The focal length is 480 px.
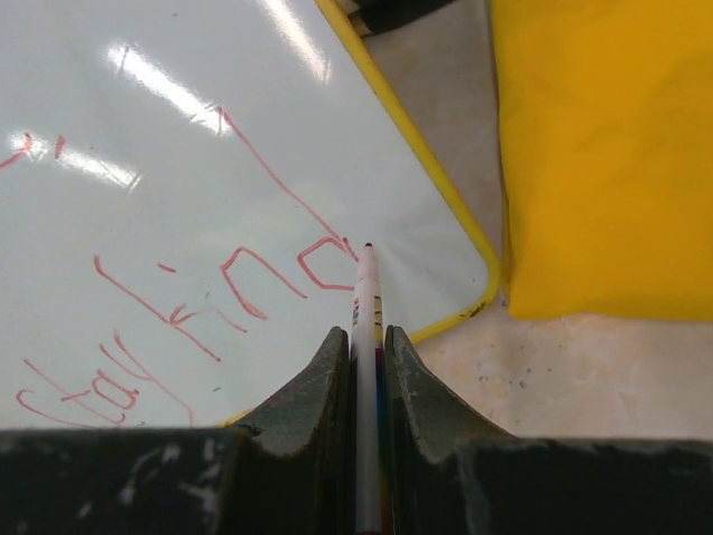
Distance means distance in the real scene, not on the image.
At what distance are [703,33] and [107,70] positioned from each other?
0.805 feet

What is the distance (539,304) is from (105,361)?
24.0 cm

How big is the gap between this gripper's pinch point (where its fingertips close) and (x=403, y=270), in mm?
78

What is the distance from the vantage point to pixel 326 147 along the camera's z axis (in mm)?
196

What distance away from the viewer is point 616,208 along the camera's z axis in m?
0.201

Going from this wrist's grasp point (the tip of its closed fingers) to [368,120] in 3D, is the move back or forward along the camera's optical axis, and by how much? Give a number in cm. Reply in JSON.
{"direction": "forward", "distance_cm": 3.9}

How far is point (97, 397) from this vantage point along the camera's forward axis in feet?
0.988

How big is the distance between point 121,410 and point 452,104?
0.285m

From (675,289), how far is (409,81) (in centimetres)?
22.2

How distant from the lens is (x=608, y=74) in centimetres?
21.5

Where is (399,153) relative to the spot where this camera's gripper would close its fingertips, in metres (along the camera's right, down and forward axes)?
(0.012, -0.067, 0.044)

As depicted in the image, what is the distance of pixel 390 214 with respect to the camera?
0.208m

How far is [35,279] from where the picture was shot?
0.256 metres

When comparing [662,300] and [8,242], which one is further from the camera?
[8,242]

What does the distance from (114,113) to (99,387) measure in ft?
0.569

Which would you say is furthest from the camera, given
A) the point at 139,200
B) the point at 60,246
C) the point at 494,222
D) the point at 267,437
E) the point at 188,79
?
the point at 494,222

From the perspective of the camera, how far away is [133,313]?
0.852ft

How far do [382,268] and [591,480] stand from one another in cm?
19.3

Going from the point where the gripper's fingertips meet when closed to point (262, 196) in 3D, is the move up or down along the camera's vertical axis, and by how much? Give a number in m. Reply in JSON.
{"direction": "up", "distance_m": 0.052}

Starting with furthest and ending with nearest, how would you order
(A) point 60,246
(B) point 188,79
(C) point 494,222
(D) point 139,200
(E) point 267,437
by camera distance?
(C) point 494,222
(A) point 60,246
(D) point 139,200
(B) point 188,79
(E) point 267,437

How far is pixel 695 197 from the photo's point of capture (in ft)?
0.602

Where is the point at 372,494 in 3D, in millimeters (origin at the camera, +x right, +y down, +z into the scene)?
(3, 43, 91)

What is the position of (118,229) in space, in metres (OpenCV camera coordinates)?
(-0.111, -0.018, 0.232)

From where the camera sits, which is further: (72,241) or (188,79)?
(72,241)

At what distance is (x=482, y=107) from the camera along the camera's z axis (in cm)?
29.8

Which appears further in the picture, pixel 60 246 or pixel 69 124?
pixel 60 246

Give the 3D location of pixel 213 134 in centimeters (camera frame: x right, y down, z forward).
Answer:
(-5.8, -5.4, 20.0)
